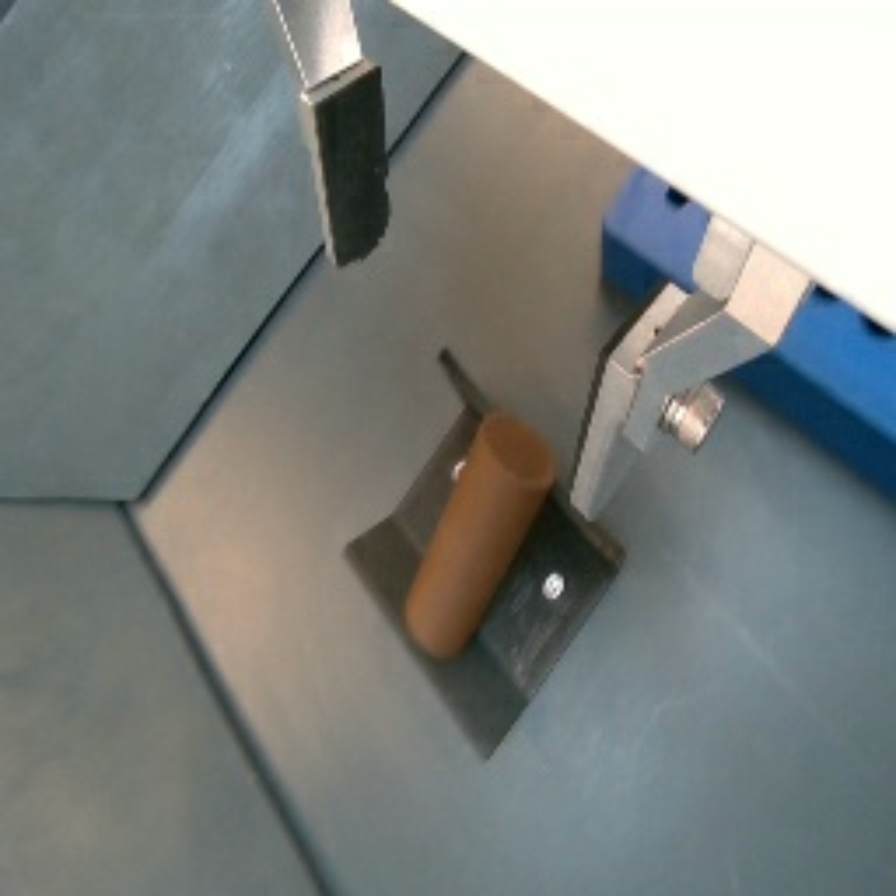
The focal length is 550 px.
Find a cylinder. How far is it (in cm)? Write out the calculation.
Location: (505, 481)
Opposite edges: (439, 521), (512, 553)
Apparent size = √((512 - 439)² + (553 - 521)²) = 80 px
Real size ≈ 3.9 cm
Distance from the camera = focal length · real size / apparent size = 550 · 3.9 / 80 = 26.8 cm
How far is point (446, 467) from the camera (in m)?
0.348
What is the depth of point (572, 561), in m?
0.317
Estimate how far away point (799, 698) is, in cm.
28.1
